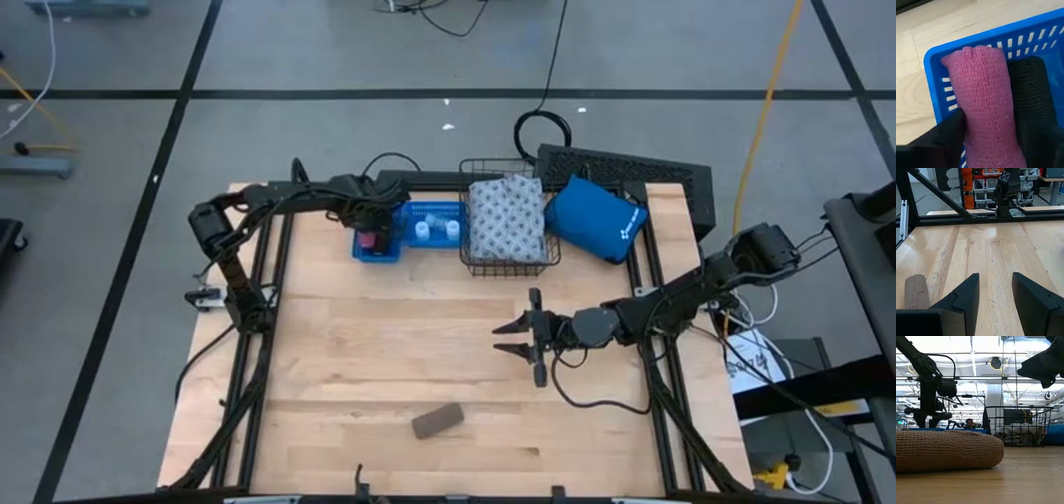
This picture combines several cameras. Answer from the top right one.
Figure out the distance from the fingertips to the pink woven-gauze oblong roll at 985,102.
Estimated at 0.023 m.
